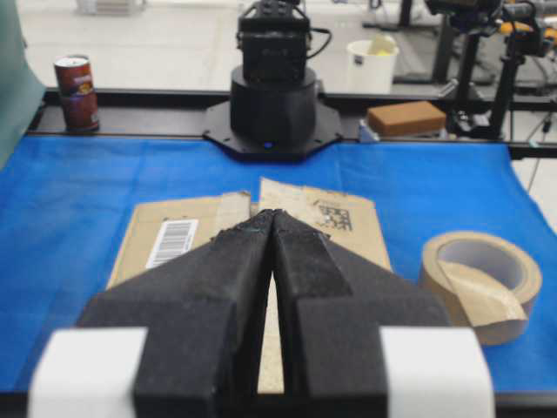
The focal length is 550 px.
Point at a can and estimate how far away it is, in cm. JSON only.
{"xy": [79, 91], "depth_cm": 82.8}
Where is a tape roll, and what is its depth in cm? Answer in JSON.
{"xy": [482, 284], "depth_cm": 10.1}
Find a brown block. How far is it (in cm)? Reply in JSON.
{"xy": [406, 117], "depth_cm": 82.4}
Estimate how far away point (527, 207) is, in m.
0.661
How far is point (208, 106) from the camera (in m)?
0.913
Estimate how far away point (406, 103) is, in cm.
88.8
